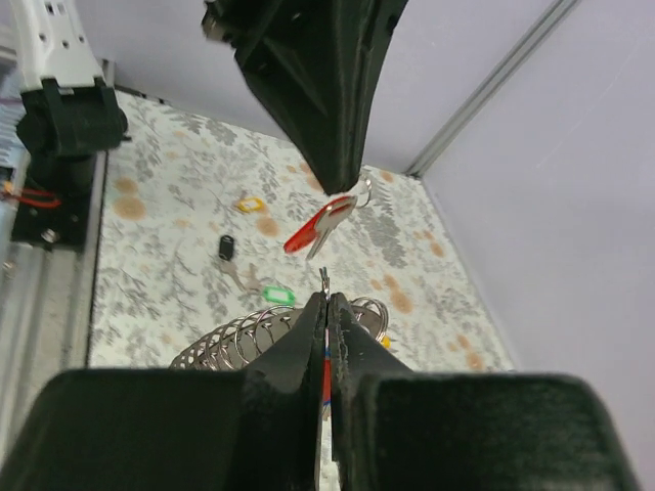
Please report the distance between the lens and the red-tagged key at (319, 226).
0.207 m, roughly.
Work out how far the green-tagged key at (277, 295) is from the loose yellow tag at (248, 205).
About 0.166 m apart.
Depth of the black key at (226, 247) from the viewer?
The camera is 0.565 m from the black key at (226, 247).
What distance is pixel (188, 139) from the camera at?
It's 0.667 m away.
